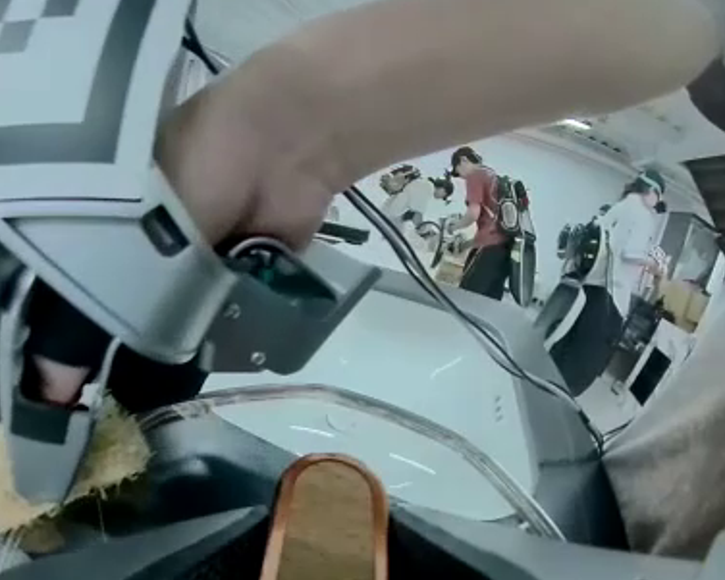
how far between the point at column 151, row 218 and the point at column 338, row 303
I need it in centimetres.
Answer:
roughly 7.9 centimetres
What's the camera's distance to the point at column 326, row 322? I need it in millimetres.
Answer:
roughly 124 millimetres
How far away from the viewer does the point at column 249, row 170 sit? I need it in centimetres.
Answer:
roughly 9.4 centimetres
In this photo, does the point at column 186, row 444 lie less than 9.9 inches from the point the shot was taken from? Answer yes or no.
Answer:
yes
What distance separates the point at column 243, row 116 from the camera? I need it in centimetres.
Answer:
roughly 8.4 centimetres
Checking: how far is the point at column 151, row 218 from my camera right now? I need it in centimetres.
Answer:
roughly 6.7 centimetres
